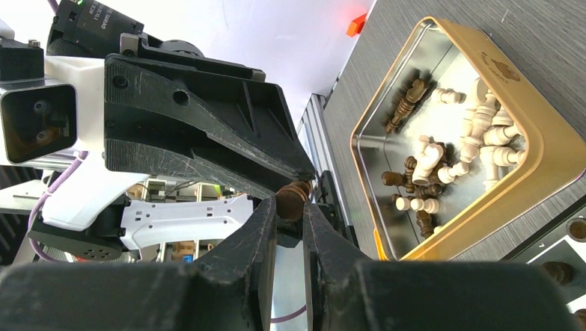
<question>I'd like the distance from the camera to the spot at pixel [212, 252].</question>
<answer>0.085 m</answer>
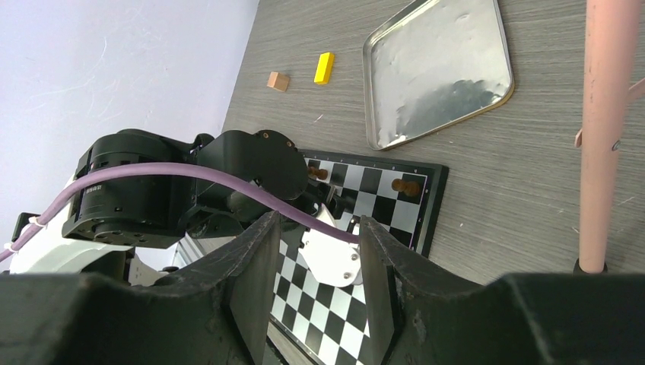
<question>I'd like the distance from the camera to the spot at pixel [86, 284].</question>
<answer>0.034 m</answer>
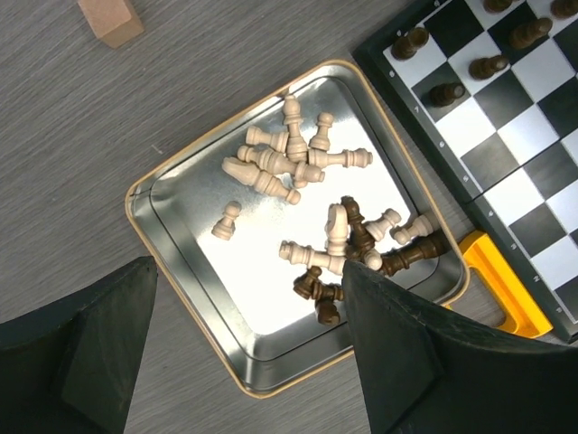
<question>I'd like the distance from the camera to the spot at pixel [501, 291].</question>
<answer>0.320 m</answer>
